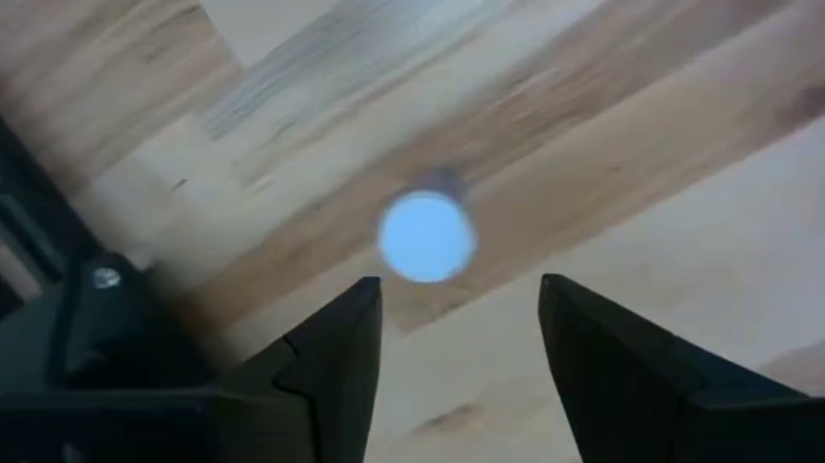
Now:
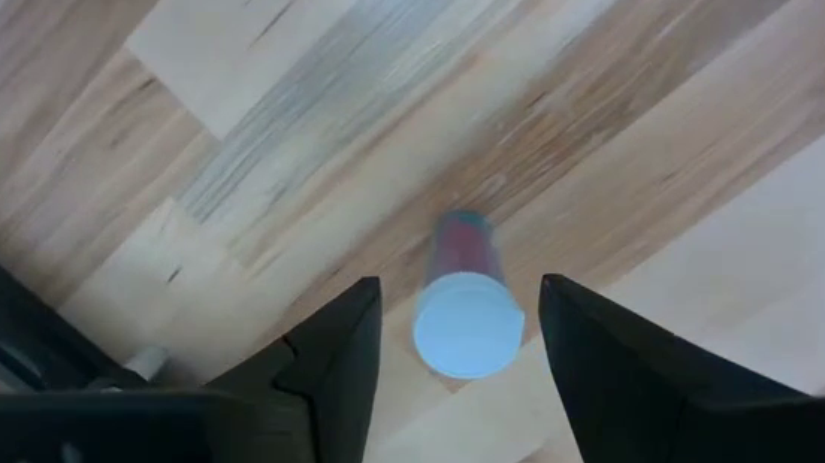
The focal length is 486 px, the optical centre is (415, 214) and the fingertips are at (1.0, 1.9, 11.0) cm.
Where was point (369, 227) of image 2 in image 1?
[357, 170]
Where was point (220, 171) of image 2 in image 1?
[240, 97]
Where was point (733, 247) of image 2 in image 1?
[668, 238]
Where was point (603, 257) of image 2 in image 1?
[556, 229]
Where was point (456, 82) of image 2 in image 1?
[453, 55]
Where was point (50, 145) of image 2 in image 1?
[94, 49]
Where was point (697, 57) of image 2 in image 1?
[654, 71]
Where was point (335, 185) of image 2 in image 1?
[335, 128]
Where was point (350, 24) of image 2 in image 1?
out of view
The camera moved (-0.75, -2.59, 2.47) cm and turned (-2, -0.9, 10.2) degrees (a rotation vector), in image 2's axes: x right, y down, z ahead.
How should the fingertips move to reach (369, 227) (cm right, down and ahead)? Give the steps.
Match in image 1: (357, 170)
Lens distortion: small
With the camera's turn undone = (357, 170) rotated by (2, 0.9, -10.2) degrees = (356, 163)
Disparity in y = 163 − 227 = -64 px
Pixels from centre = 163 − 214 = -51 px
Depth = (focal length × move down − pixels from centre × move ahead) ÷ disparity = (486 × (-2.59) − (-51) × 2.47) ÷ (-64) = (-1258.74 − (-125.97)) ÷ (-64) = -1132.77 ÷ (-64) = 17.7 cm
Right of the camera = (x − centre x) × depth ÷ focal length = (369 − 415) × 17.7 ÷ 486 = -1.7 cm
Down from the camera = (y − centre y) × depth ÷ focal length = (227 − 214) × 17.7 ÷ 486 = 0.5 cm
Offset = (right, down, depth) − fingertips = (-1.7, 0.5, 17.7) − (1.0, 1.9, 11.0) = (-2.7, -1.4, 6.7) cm
Between the fingers? no
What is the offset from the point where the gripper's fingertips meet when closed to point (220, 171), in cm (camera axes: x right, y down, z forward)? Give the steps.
Match in image 1: (240, 97)
Lens distortion: small
With the camera's turn undone = (240, 97) rotated by (2, 0.9, -10.2) degrees = (228, 112)
Disparity in y = 112 − 171 = -59 px
Pixels from centre = 112 − 214 = -102 px
Depth = (focal length × move down − pixels from centre × move ahead) ÷ disparity = (486 × (-2.59) − (-102) × 2.47) ÷ (-59) = (-1258.74 − (-251.94)) ÷ (-59) = -1006.8 ÷ (-59) = 17.1 cm
Right of the camera = (x − centre x) × depth ÷ focal length = (220 − 415) × 17.1 ÷ 486 = -6.9 cm
Down from the camera = (y − centre y) × depth ÷ focal length = (171 − 214) × 17.1 ÷ 486 = -1.5 cm
Offset = (right, down, depth) − fingertips = (-6.9, -1.5, 17.1) − (1.0, 1.9, 11.0) = (-7.9, -3.4, 6.1) cm
Between the fingers? no
